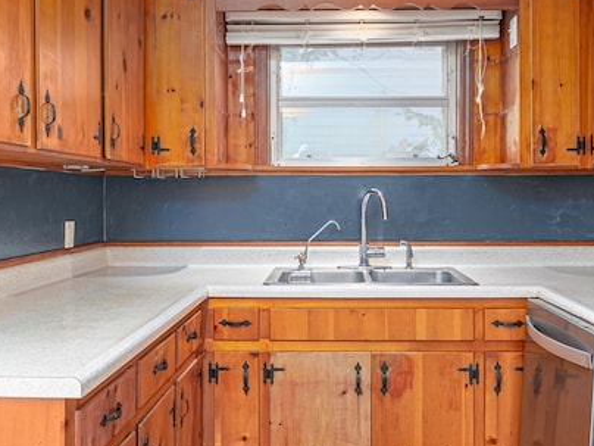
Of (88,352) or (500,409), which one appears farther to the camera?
(500,409)

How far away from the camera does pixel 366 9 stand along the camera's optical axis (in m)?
2.36

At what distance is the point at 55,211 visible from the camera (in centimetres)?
223

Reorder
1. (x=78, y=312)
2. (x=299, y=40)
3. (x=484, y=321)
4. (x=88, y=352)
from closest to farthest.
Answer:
(x=88, y=352), (x=78, y=312), (x=484, y=321), (x=299, y=40)

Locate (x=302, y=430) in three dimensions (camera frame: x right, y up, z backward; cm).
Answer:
(2, -80, -213)

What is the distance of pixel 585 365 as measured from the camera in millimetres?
1554

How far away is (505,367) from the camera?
2.06 m

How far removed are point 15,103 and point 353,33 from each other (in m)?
1.57

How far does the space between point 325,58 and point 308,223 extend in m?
0.84

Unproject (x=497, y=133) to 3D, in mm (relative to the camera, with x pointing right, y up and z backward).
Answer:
(1001, 448, -2632)

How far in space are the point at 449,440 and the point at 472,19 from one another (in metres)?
1.85

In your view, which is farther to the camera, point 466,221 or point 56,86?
point 466,221

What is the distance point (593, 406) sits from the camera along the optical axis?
4.91 ft

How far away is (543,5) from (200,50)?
1.51 meters

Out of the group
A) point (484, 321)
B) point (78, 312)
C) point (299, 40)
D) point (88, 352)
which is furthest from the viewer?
point (299, 40)

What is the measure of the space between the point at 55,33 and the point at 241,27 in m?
1.09

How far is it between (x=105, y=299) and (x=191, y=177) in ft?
3.27

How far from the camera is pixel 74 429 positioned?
1103 mm

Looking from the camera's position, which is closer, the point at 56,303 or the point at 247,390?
the point at 56,303

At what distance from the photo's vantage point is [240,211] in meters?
2.68

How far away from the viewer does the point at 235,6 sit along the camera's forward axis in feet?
7.75

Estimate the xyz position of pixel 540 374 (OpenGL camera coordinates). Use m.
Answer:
(0.85, -0.53, -1.86)

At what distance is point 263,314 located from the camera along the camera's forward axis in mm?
2117
